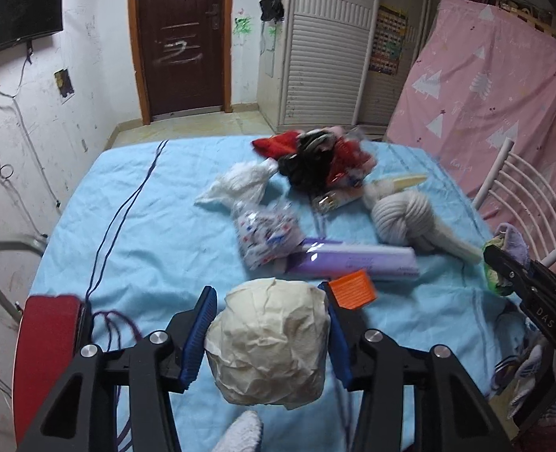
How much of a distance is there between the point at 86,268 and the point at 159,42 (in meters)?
2.324

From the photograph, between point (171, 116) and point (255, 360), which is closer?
point (255, 360)

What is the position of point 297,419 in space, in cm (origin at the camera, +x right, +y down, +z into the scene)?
(1.4, 12.0, 11.6)

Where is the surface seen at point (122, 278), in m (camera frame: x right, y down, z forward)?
(-0.129, 0.044, 0.169)

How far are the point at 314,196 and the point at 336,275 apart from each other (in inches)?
4.07

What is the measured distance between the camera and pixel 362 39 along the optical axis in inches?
56.90

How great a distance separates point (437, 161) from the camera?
378 mm

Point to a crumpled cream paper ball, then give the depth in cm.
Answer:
(270,341), 7.3 cm

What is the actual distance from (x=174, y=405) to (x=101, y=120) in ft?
7.345

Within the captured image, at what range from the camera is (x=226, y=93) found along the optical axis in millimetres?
2091

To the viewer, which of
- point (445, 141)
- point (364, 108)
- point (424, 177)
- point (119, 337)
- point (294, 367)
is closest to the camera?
point (294, 367)

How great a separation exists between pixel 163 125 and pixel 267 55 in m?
1.146

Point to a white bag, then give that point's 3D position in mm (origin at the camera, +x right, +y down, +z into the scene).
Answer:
[236, 187], at (-39, -37, 228)

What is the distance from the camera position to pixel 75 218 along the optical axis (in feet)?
0.683

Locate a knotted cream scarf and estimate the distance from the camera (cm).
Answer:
(402, 218), 19.6 cm

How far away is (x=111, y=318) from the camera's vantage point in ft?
0.469

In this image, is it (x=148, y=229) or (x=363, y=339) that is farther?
(x=148, y=229)

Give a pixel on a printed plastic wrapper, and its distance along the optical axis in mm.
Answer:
(268, 234), 184 mm

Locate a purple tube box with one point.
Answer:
(355, 262)

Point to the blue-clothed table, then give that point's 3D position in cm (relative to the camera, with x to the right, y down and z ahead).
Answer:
(137, 238), at (-13.1, 1.1, 20.1)

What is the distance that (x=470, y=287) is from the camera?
0.647 feet

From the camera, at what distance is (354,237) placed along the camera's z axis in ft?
0.756

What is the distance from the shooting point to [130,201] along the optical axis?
0.234m
